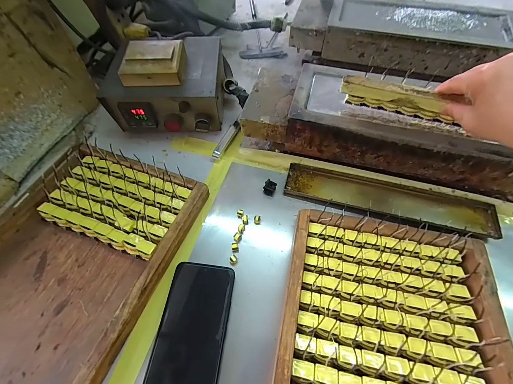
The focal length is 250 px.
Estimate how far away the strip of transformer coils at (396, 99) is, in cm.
30.9
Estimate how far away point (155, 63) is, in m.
0.366
